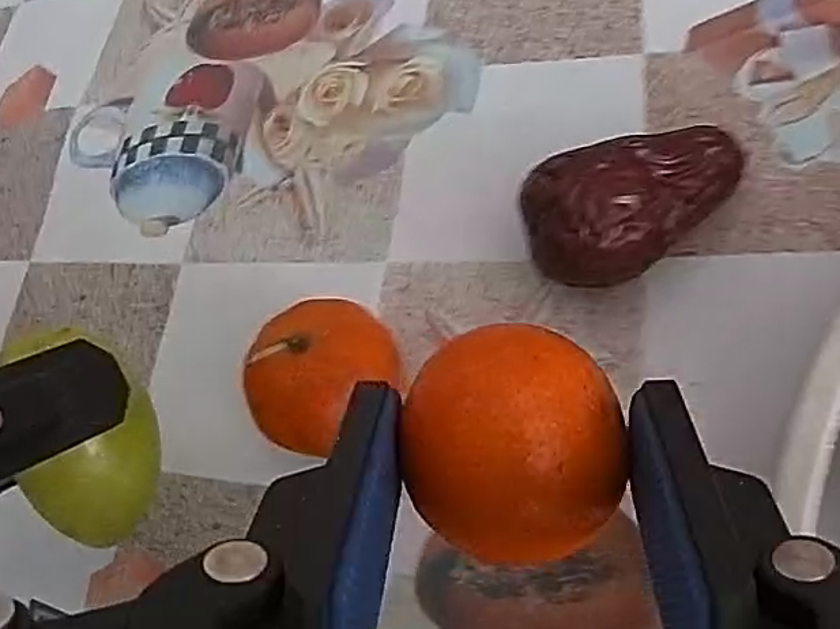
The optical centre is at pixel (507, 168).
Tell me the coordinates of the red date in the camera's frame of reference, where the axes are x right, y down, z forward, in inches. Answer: (1.0, 0.1, 7.1)
